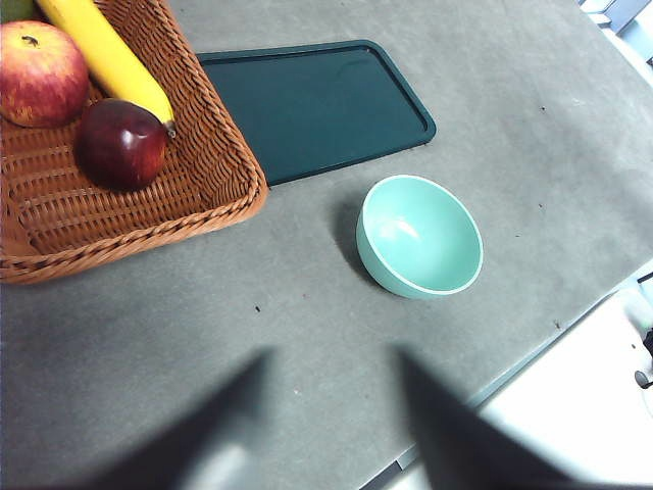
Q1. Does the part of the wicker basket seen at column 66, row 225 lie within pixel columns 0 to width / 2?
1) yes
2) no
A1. 1)

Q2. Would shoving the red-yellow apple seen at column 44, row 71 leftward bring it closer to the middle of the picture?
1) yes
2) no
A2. 2)

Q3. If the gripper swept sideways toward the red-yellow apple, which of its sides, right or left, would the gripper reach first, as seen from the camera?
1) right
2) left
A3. 1)

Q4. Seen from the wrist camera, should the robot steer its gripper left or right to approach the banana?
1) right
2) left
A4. 2)

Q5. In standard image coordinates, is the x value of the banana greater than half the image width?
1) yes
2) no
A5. 2)

